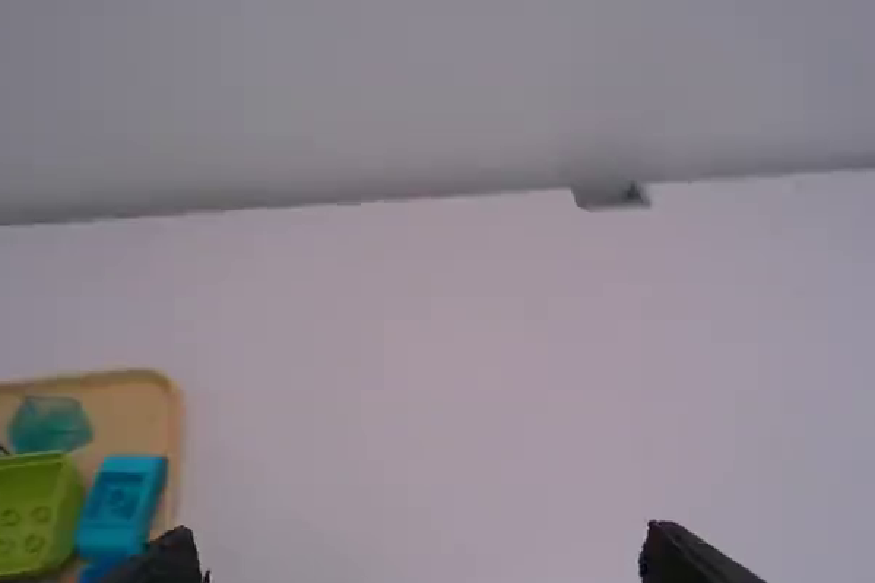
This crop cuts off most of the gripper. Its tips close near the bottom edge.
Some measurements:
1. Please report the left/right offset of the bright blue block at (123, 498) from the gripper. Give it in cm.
Something like 17.0 centimetres left.
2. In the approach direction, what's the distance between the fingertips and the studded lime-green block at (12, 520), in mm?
Approx. 167 millimetres.
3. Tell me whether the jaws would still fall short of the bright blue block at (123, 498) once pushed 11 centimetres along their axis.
Yes.
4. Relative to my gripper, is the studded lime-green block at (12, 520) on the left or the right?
Pretty sure it's left.
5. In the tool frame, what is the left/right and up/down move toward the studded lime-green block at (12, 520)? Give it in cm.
The gripper should go 22.5 centimetres left and 14.9 centimetres down.
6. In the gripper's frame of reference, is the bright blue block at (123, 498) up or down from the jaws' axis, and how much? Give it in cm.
The up/down move of the end effector in its own frame that lines it up with the bright blue block at (123, 498) is 14.7 centimetres down.
